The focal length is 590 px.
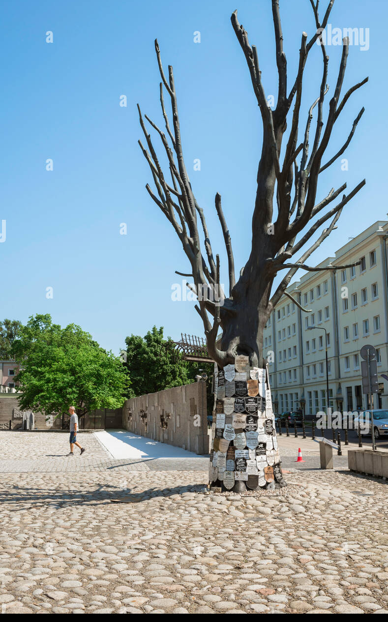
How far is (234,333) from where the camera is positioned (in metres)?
10.2

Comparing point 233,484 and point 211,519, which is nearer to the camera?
point 211,519

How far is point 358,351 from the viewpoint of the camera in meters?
51.7

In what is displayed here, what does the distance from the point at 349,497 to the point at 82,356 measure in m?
34.4

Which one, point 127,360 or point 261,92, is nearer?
point 261,92

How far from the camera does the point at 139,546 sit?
6.35m

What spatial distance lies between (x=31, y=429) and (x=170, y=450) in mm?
26139

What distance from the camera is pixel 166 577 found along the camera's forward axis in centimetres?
507

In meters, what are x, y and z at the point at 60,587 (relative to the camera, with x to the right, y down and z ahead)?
(-1.07, 2.22, 4.74)

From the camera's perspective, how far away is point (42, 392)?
39.9 metres

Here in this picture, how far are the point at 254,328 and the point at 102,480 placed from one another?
4.94 metres

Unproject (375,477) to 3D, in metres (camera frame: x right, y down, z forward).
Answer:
(3.70, 3.39, 12.02)

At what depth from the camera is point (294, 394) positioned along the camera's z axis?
73278 millimetres

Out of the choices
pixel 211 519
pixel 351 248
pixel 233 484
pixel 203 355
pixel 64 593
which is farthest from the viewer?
pixel 351 248

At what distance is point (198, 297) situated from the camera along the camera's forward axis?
995cm

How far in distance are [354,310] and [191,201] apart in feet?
147

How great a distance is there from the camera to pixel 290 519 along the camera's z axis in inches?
299

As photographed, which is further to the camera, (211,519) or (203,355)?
(203,355)

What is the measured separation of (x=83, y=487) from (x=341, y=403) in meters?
46.0

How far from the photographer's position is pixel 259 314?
402 inches

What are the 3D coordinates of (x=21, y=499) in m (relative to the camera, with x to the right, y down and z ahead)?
(-2.81, 3.09, 9.68)

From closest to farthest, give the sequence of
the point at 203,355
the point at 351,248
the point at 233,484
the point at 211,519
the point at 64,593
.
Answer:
the point at 64,593, the point at 211,519, the point at 233,484, the point at 203,355, the point at 351,248

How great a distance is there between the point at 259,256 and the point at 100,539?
18.2 ft
